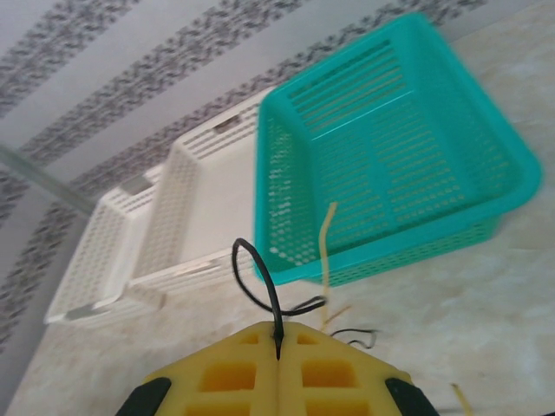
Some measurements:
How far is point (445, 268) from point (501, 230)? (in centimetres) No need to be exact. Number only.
7
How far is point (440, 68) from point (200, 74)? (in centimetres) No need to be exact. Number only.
41
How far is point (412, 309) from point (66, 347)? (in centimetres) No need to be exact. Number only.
65
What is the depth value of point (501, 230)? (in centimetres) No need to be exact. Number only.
34
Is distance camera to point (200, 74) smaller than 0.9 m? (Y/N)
Y.
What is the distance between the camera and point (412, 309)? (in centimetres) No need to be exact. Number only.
35
